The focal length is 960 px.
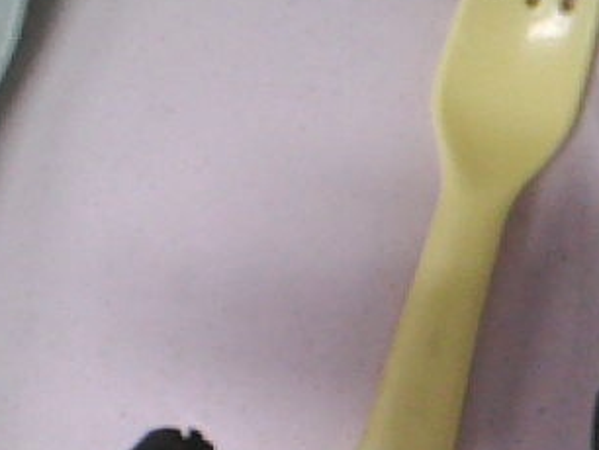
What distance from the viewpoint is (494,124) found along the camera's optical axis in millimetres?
168

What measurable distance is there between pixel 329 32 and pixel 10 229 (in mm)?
72

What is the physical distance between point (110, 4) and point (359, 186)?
0.06 metres

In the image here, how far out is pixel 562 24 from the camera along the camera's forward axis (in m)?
0.16

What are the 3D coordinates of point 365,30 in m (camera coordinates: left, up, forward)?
(-0.012, 0.035, 0.175)

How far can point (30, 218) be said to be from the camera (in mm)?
189

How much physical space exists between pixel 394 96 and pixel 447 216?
0.02 m

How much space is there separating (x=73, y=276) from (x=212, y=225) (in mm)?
29

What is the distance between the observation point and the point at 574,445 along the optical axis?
6.84 inches

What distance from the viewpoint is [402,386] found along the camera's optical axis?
0.560 feet

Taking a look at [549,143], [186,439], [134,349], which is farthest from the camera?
[134,349]

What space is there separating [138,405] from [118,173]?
0.04 meters

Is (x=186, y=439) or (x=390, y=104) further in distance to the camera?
(x=390, y=104)

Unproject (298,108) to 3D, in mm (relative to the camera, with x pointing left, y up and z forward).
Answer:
(0, 21, 178)

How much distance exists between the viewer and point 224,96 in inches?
7.09

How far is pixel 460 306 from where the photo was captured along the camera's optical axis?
16.8 cm

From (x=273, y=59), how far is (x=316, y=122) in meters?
0.01

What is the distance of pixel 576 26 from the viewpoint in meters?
0.16

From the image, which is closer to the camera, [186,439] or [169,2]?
[186,439]

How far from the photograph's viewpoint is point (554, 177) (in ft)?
0.56

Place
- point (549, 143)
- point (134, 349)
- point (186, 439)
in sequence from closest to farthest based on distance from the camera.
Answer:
point (186, 439) < point (549, 143) < point (134, 349)

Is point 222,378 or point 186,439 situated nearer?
point 186,439

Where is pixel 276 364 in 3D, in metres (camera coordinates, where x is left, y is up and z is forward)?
(0.004, -0.026, 0.183)
